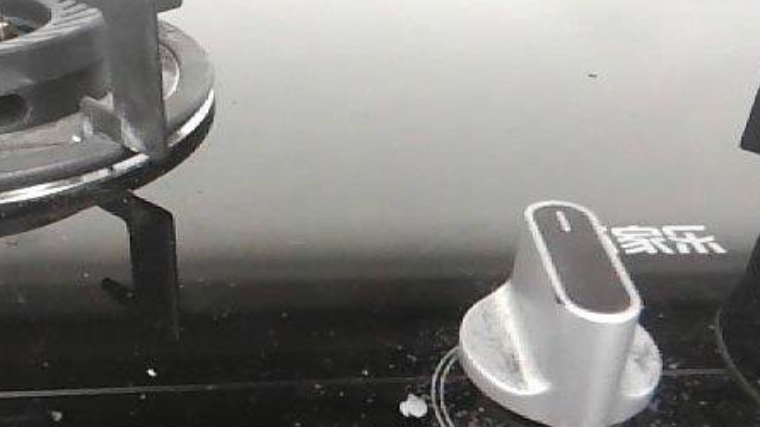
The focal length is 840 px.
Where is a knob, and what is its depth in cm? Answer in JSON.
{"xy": [555, 345], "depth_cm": 16.5}
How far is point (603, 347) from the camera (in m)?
0.159
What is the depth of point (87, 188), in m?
0.265
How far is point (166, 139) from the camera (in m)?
0.267
